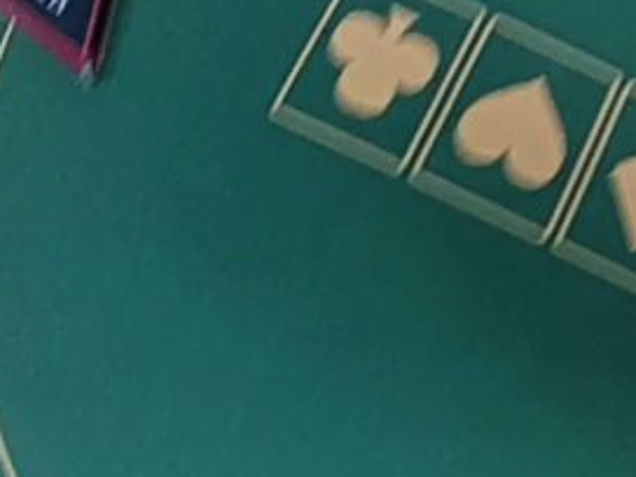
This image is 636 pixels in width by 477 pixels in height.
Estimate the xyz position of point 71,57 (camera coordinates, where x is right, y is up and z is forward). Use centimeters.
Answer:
(-7.8, 5.6, 24.1)

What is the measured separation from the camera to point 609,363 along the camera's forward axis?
0.214 meters

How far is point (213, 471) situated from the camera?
0.221 m

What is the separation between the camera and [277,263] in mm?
228

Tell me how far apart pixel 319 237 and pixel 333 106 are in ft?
0.127

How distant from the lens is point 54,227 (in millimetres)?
238

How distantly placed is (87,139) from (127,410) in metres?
0.082

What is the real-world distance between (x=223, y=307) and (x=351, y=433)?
5.1 cm

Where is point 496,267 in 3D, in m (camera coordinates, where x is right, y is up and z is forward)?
(0.050, -0.008, 0.221)

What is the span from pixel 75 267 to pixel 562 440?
0.149 meters

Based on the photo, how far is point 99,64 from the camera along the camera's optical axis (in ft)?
0.798

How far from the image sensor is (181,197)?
234mm

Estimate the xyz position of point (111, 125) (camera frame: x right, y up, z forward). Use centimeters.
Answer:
(-6.4, 3.4, 24.1)

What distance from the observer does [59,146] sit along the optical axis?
24.1 centimetres

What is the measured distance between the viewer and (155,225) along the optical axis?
0.234 metres

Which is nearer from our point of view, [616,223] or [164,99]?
[616,223]

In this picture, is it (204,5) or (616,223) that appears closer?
(616,223)

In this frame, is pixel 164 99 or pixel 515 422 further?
pixel 164 99

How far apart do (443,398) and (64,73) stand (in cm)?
15.3

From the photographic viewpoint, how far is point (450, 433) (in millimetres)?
216
